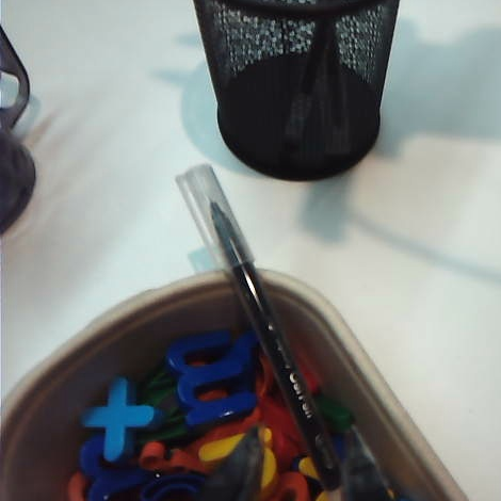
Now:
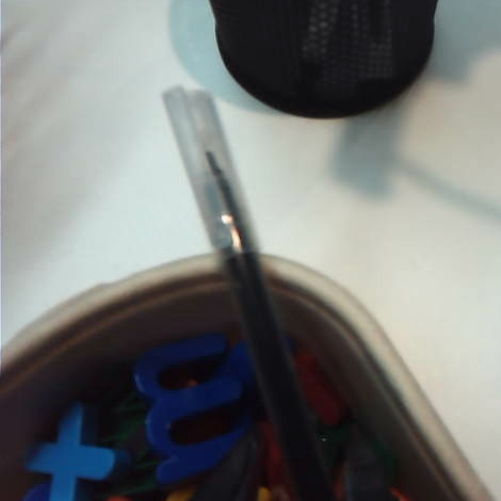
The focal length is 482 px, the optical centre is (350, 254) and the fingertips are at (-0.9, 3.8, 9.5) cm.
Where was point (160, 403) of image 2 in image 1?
[186, 375]
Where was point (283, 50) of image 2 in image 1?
[270, 133]
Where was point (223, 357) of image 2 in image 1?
[229, 346]
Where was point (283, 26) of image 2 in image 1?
[271, 117]
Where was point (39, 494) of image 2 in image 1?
[95, 442]
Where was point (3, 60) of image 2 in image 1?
[48, 136]
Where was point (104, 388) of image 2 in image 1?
[142, 368]
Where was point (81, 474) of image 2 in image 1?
[129, 424]
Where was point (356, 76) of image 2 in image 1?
[323, 151]
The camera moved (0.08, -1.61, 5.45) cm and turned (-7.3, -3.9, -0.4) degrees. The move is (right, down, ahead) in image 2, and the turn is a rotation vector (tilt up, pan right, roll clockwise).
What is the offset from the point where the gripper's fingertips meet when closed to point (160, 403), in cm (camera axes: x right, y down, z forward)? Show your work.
In image 1: (186, 375)
Lens distortion: small
Without the rotation = (186, 375) rotated by (7.3, 3.9, 0.4) degrees = (225, 309)
Shift in y = 309 - 403 = -94 px
Pixels from centre = 309 - 254 = 55 px
Depth = (focal length * move down - pixels from centre * move ahead) / shift = (482 * (-1.61) - 55 * 5.45) / (-94) = (-776.02 - 299.75) / (-94) = -1075.77 / (-94) = 11.4 cm
Right of the camera = (x - centre x) * depth / focal length = (160 - 350) * 11.4 / 482 = -4.5 cm
Down from the camera = (y - centre y) * depth / focal length = (403 - 254) * 11.4 / 482 = 3.5 cm
Offset = (right, down, depth) - fingertips = (-4.5, 3.5, 11.4) - (-0.9, 3.8, 9.5) = (-3.6, -0.3, 1.9) cm
If I closed now, would that point be between the fingertips? no
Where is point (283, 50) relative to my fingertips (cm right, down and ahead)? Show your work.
In image 1: (270, 133)
Lens distortion: small
Without the rotation = (270, 133) rotated by (7.3, 3.9, 0.4) degrees = (302, 66)
Shift in x = 302 - 283 = 19 px
Pixels from centre = 302 - 350 = -48 px
Depth = (focal length * move right - pixels from centre * move ahead) / shift = (482 * 0.08 - (-48) * 5.45) / 19 = (38.56 - (-261.6)) / 19 = 300.16 / 19 = 15.8 cm
Right of the camera = (x - centre x) * depth / focal length = (283 - 350) * 15.8 / 482 = -2.2 cm
Down from the camera = (y - centre y) * depth / focal length = (50 - 254) * 15.8 / 482 = -6.7 cm
Offset = (right, down, depth) - fingertips = (-2.2, -6.7, 15.8) - (-0.9, 3.8, 9.5) = (-1.3, -10.5, 6.3) cm
If I closed now, would that point be between the fingertips? no
